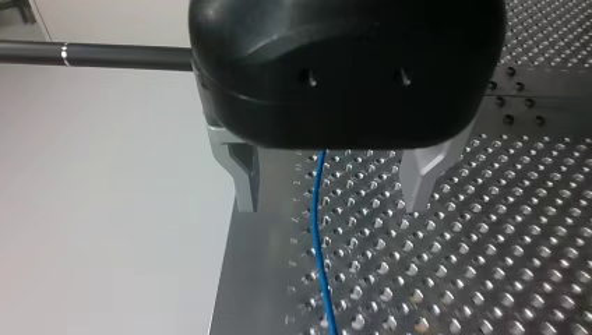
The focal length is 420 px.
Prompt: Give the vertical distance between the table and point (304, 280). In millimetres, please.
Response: 0 mm

